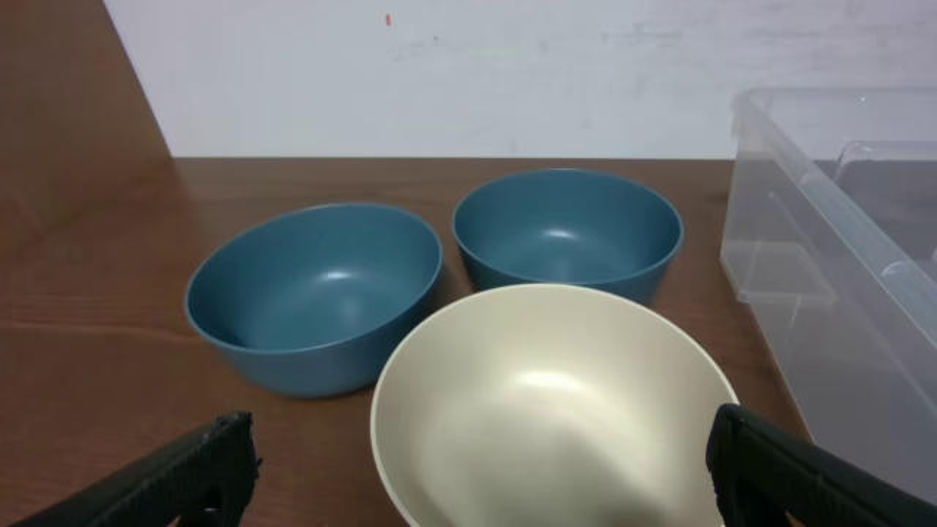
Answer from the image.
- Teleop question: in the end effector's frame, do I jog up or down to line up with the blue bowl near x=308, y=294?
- Go down.
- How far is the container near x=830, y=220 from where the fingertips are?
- My estimate: 20.6 cm.
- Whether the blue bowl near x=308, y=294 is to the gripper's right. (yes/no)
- No.
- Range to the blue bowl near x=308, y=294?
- That's 39.3 cm.
